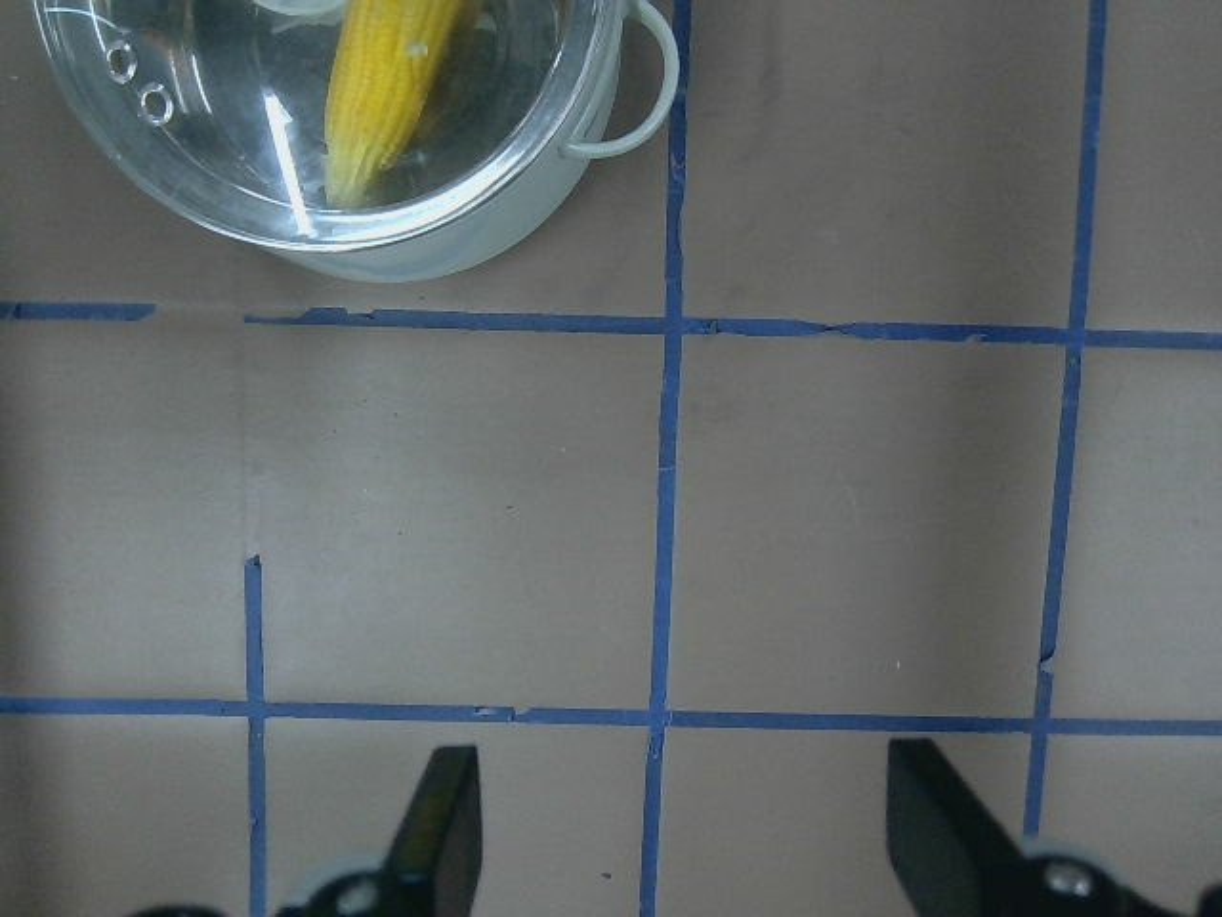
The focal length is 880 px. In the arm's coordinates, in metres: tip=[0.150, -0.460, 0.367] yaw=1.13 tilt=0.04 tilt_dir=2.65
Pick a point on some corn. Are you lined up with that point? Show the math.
Corn: pixel (392, 79)
Going straight down, the gripper lands at: (637, 523)
Offset right in the image ≈ -0.112 m
Offset up in the image ≈ 0.223 m
Image right, in the arm's axes = (cos(yaw), sin(yaw)) = (cos(1.13), sin(1.13)) = (0.427, 0.904)
Image up, in the arm's axes = (-sin(yaw), cos(yaw)) = (-0.904, 0.427)
Move = offset right * image right + offset up * image up = -0.112 * (0.427, 0.904) + 0.223 * (-0.904, 0.427) = (-0.249, -0.006) m
Target = tip + move = (0.150, -0.460) + (-0.249, -0.006) = (-0.099, -0.466) m
Distance to move = sqrt((-0.249)^2 + (-0.006)^2) = 0.249 m
Lined up (within 0.02 m)? 0.249 >= 0.02, so no
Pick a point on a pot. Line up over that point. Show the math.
Pot: pixel (556, 191)
Going straight down, the gripper lands at: (637, 523)
Offset right in the image ≈ -0.038 m
Offset up in the image ≈ 0.177 m
Image right, in the arm's axes = (cos(yaw), sin(yaw)) = (cos(1.13), sin(1.13)) = (0.427, 0.904)
Image up, in the arm's axes = (-sin(yaw), cos(yaw)) = (-0.904, 0.427)
Move = offset right * image right + offset up * image up = -0.038 * (0.427, 0.904) + 0.177 * (-0.904, 0.427) = (-0.176, 0.041) m
Target = tip + move = (0.150, -0.460) + (-0.176, 0.041) = (-0.026, -0.419) m
Distance to move = sqrt((-0.176)^2 + 0.041^2) = 0.181 m
Lined up to begin with (within 0.02 m)? 0.181 >= 0.02, so no
